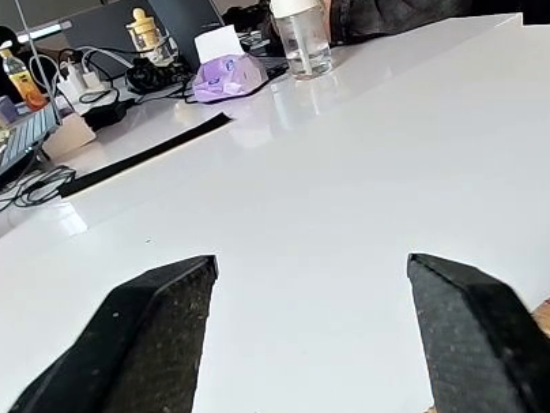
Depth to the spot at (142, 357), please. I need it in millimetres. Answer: 63 millimeters
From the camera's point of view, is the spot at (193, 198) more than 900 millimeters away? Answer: No
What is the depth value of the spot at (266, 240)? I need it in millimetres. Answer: 358 millimeters
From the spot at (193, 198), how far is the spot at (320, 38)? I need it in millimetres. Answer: 437 millimeters
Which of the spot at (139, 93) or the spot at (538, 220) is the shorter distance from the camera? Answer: The spot at (538, 220)
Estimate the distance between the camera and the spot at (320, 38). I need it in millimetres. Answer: 759 millimeters
